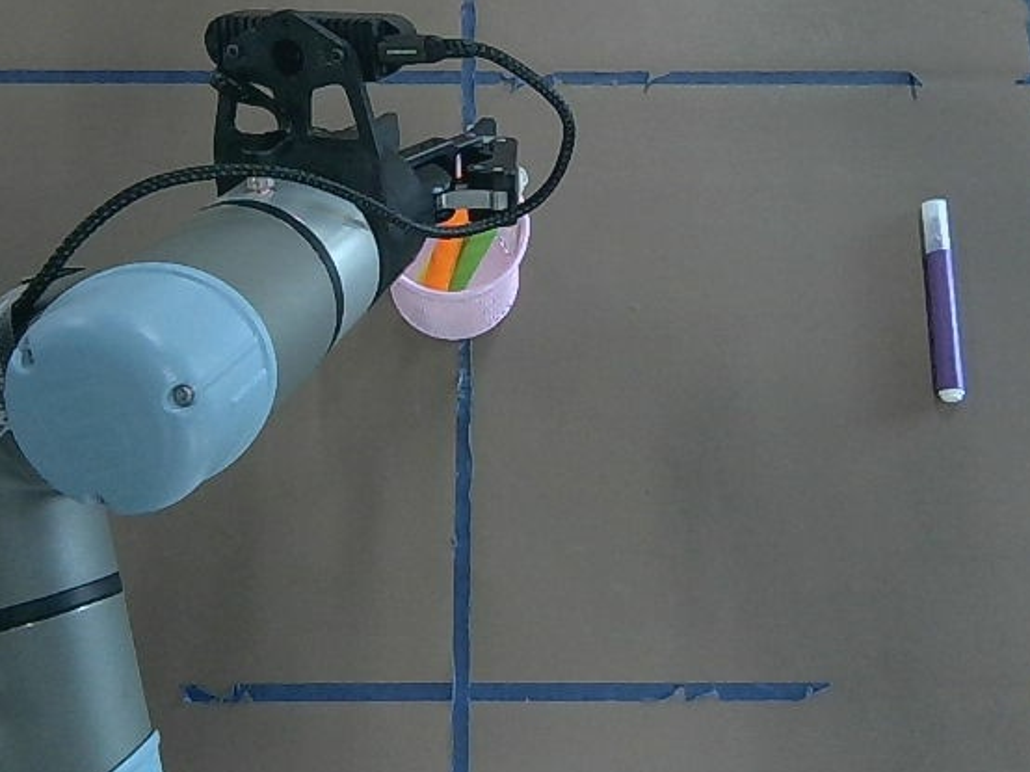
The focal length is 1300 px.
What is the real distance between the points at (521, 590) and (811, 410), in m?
0.214
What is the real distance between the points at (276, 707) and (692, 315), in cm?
34.8
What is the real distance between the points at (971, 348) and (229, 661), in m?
0.497
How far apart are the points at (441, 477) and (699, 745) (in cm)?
21.5
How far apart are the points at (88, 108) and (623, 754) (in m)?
0.540
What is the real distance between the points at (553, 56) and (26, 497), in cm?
52.9
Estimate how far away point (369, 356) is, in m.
0.828
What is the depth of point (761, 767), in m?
0.743
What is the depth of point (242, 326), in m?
0.432
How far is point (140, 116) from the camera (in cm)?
88.6
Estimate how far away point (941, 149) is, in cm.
88.5
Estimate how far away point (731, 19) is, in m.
0.915
